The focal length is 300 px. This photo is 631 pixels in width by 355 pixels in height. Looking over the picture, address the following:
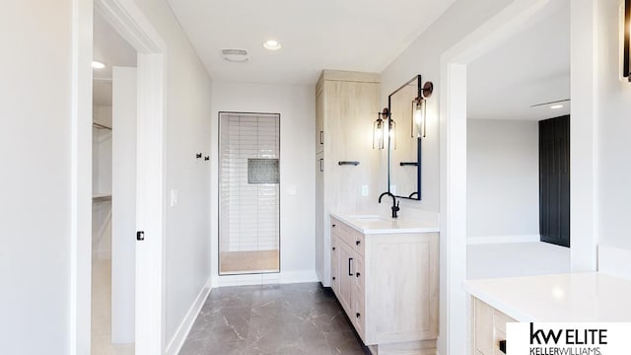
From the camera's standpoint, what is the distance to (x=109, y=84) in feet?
12.2

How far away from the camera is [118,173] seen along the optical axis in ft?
7.30

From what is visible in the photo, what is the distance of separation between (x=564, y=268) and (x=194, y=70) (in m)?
5.37

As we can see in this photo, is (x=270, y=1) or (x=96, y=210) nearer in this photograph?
(x=270, y=1)

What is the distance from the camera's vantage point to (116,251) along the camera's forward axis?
2.24 meters

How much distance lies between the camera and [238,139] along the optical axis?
4.26 m

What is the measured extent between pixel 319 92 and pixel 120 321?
2.91 meters

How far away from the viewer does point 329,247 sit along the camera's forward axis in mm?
3371

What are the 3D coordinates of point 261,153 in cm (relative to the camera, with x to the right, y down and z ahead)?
(-77, -35, 429)

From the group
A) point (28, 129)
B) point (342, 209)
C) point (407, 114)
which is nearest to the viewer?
point (28, 129)

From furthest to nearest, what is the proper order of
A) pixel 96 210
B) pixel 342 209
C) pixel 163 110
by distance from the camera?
1. pixel 96 210
2. pixel 342 209
3. pixel 163 110

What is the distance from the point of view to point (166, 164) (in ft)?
6.64

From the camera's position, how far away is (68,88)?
1022 millimetres

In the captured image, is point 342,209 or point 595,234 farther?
point 342,209

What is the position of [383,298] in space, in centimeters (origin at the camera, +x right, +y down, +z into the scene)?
(48, 86, 212)

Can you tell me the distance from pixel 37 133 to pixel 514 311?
1.48m

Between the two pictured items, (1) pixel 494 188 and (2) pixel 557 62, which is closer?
(2) pixel 557 62

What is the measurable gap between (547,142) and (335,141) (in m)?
5.25

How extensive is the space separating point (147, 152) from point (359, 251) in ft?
5.37

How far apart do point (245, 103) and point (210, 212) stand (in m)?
1.44

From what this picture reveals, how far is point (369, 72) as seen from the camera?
339 centimetres

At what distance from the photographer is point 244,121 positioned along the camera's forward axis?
4258 millimetres

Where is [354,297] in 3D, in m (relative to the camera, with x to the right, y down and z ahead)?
(0.31, 0.96, 2.38)
